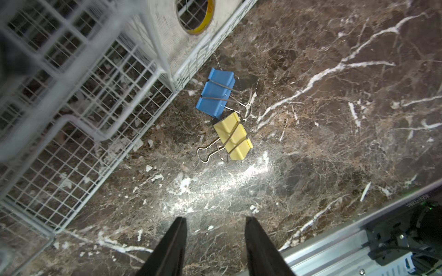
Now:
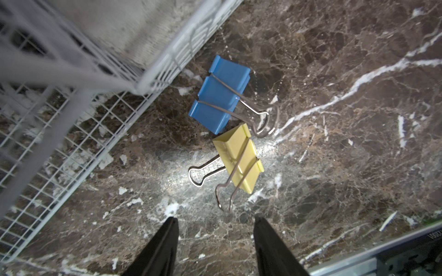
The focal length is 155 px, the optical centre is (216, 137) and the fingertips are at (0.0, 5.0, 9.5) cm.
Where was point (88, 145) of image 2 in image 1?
[127, 133]
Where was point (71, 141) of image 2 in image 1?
[116, 130]
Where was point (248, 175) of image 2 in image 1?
[239, 146]
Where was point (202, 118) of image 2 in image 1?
[205, 108]
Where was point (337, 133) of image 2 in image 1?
[305, 117]
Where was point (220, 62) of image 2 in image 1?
[215, 72]
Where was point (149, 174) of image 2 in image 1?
[168, 154]
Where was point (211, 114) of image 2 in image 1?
[211, 104]
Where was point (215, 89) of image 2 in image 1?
[213, 88]
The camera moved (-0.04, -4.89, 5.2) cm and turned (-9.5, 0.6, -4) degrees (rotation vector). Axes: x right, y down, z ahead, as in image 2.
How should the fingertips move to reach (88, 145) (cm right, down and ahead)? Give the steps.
In image 1: (127, 133)
Lens distortion: small
With the camera's turn undone = (127, 133) rotated by (9.5, -0.6, 4) degrees = (124, 100)
Disparity in y = 100 - 145 = -45 px
Pixels from centre = 100 - 137 = -37 px
Depth = (focal length · move down - pixels from centre · move ahead) / disparity = (155 · (-4.89) - (-37) · 5.2) / (-45) = (-757.95 - (-192.4)) / (-45) = -565.55 / (-45) = 12.6 cm
Right of the camera = (x - centre x) · depth / focal length = (88 - 216) · 12.6 / 155 = -10.4 cm
Down from the camera = (y - centre y) · depth / focal length = (145 - 137) · 12.6 / 155 = 0.7 cm
From the fingertips = (right, down, depth) - fingertips = (-10.4, 0.7, 12.6) - (0.0, 5.0, 9.5) = (-10.4, -4.3, 3.1) cm
If I closed now, would that point be between the fingertips? no
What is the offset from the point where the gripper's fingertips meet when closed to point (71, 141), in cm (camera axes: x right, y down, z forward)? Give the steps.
In image 1: (116, 130)
Lens distortion: small
With the camera's turn undone = (116, 130) rotated by (9.5, -0.6, 4) degrees = (113, 96)
Disparity in y = 96 - 141 = -45 px
Pixels from centre = 96 - 137 = -41 px
Depth = (focal length · move down - pixels from centre · move ahead) / disparity = (155 · (-4.89) - (-41) · 5.2) / (-45) = (-757.95 - (-213.2)) / (-45) = -544.75 / (-45) = 12.1 cm
Right of the camera = (x - centre x) · depth / focal length = (71 - 216) · 12.1 / 155 = -11.3 cm
Down from the camera = (y - centre y) · depth / focal length = (141 - 137) · 12.1 / 155 = 0.3 cm
From the fingertips = (right, down, depth) - fingertips = (-11.3, 0.3, 12.1) - (0.0, 5.0, 9.5) = (-11.3, -4.7, 2.6) cm
If I closed now, would that point be between the fingertips? no
